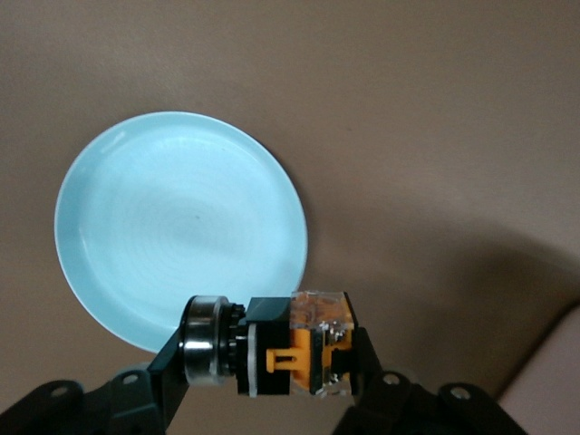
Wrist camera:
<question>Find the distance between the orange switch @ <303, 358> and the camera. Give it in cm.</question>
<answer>12.4</answer>
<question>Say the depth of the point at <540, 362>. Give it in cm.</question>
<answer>27.9</answer>
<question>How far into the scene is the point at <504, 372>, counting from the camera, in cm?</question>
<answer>30.1</answer>
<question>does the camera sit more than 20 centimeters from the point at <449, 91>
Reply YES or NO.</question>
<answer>YES</answer>
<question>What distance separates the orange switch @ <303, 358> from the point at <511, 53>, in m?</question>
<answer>0.261</answer>
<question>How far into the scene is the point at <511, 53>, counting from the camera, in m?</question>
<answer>0.250</answer>
